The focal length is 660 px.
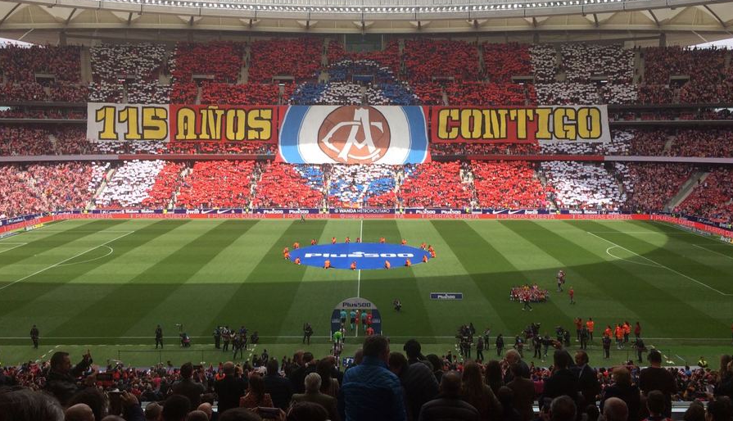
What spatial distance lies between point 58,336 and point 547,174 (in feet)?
179

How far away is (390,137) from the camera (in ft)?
247

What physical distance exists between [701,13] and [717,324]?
5722 cm

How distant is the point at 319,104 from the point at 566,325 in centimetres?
5342

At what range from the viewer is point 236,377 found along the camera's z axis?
32.5 feet

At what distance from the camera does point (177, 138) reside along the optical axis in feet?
246

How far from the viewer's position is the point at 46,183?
218ft

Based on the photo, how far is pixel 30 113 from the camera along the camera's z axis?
72.8 metres

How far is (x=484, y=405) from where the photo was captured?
757cm

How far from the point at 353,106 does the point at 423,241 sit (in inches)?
1203

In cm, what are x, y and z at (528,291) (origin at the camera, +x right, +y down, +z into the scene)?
(823, 413, 3370)

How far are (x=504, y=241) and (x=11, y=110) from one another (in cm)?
5572

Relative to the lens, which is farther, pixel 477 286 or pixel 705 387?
pixel 477 286

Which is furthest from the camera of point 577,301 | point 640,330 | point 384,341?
point 577,301

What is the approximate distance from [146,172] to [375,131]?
25420mm

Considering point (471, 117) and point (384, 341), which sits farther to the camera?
point (471, 117)

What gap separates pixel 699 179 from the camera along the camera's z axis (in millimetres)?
65644

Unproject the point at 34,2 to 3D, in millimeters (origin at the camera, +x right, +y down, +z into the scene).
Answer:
(-32313, -20229, 64826)

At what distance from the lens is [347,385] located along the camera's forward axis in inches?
270

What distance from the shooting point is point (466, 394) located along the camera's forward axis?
7480 mm

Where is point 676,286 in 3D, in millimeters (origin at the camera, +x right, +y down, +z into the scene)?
(17193, 4206, 36858)

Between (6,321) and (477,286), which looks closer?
(6,321)

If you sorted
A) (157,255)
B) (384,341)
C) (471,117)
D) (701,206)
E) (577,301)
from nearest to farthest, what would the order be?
1. (384,341)
2. (577,301)
3. (157,255)
4. (701,206)
5. (471,117)
